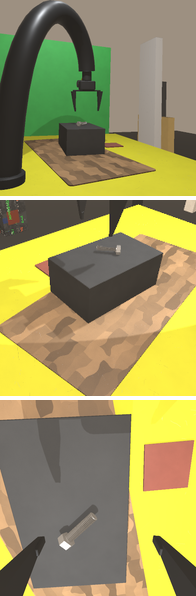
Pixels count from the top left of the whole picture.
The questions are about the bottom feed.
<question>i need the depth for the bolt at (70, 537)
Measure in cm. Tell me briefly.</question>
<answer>About 19.0 cm from the camera.</answer>
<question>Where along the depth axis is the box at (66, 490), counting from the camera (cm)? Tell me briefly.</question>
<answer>The box at (66, 490) sits about 18.1 cm away.</answer>
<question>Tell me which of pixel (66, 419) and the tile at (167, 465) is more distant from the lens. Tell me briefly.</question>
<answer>Farther: the tile at (167, 465)</answer>
